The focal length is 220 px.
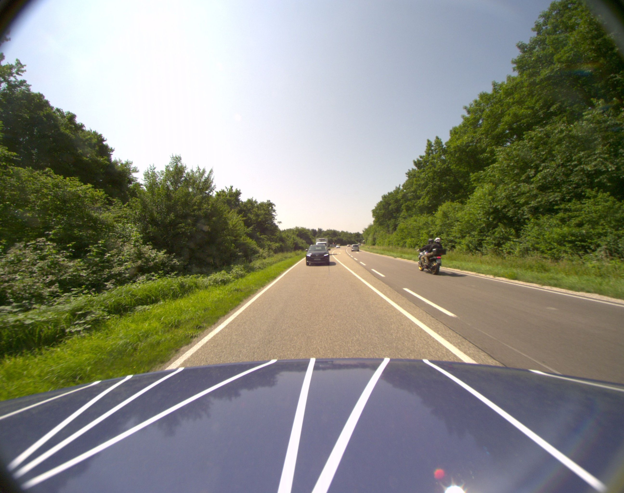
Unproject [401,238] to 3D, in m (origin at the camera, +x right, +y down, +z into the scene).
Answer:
(14.52, -1.63, 35.98)

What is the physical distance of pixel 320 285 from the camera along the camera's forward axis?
9.19 m

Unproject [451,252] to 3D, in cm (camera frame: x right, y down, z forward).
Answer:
(546, 14, 869)

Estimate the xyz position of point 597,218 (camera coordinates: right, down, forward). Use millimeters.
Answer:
(12527, -1320, 9668)

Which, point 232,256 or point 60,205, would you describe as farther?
point 232,256

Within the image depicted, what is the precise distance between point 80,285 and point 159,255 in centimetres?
440

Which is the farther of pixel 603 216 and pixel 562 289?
pixel 603 216

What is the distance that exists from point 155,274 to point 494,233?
69.0 ft

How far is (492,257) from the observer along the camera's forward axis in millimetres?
12121

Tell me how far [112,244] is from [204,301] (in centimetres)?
689

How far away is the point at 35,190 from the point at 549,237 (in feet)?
74.6

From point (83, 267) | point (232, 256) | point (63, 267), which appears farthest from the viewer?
point (232, 256)

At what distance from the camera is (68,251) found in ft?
26.5

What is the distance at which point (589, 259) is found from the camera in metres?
9.30

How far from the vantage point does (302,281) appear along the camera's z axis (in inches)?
416

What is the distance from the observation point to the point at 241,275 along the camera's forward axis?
11.3 m

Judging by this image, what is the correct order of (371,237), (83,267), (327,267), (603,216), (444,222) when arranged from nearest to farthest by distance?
1. (83,267)
2. (603,216)
3. (327,267)
4. (444,222)
5. (371,237)

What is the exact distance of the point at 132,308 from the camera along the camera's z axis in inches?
210

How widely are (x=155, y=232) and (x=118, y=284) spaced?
3741 millimetres

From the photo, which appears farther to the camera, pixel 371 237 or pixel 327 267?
pixel 371 237

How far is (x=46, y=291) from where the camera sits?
618 cm

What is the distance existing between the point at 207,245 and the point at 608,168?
2232 centimetres

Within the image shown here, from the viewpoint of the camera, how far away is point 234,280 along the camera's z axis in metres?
11.1
